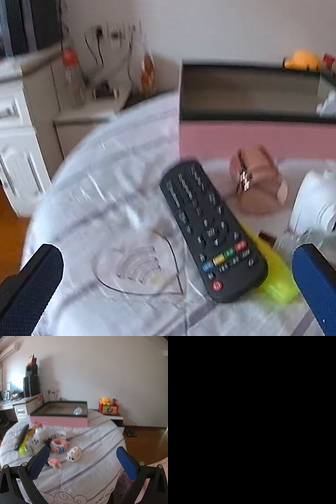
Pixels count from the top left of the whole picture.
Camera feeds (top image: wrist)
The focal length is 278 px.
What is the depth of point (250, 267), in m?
0.17
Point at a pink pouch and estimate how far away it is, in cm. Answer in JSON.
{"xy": [256, 180], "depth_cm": 22.3}
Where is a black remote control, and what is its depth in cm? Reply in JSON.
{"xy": [211, 230], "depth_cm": 20.1}
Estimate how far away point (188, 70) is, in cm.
47.6
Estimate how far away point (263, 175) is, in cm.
22.3
